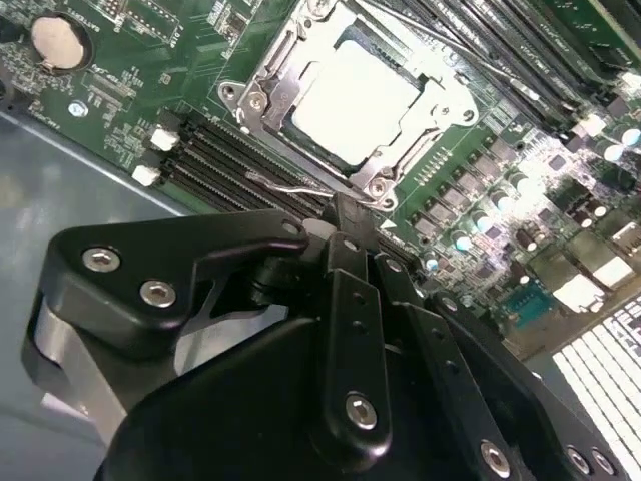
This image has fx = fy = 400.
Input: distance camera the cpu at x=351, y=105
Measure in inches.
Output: 6.8 inches
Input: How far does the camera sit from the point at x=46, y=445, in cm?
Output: 31.9 centimeters
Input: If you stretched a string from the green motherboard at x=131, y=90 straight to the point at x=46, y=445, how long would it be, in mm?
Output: 307 millimeters
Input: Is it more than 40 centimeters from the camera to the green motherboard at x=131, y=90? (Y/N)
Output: N
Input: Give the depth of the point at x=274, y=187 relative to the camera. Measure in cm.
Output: 20.1 centimeters
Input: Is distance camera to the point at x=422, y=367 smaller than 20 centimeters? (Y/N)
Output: Y
